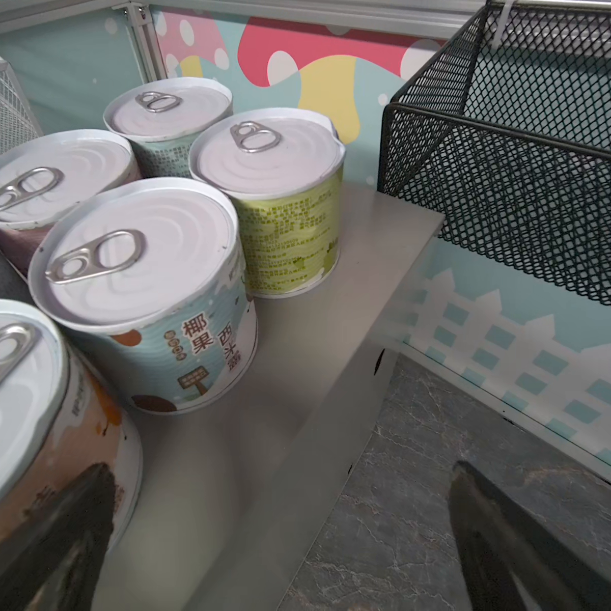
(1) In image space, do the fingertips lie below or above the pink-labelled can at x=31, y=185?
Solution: The fingertips appear below the pink-labelled can at x=31, y=185 in the picture.
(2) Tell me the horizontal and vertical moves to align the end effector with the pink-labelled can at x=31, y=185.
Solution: Shift 11.3 cm left and 5.7 cm up.
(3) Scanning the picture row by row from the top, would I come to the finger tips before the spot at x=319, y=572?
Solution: Yes.
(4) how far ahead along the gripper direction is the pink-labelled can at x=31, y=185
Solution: 10.3 cm more.
